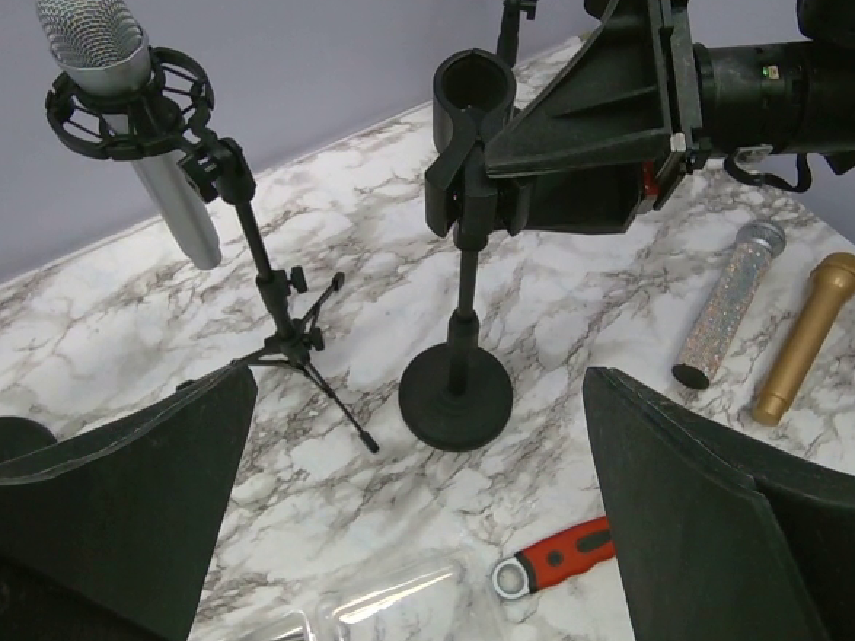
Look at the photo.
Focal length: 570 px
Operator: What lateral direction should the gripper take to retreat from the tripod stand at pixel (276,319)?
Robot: right
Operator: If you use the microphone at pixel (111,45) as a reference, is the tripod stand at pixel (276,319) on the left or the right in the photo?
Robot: right
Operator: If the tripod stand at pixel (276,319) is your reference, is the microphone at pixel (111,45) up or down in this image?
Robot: up
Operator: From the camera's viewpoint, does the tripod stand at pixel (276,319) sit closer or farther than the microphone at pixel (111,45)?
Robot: farther
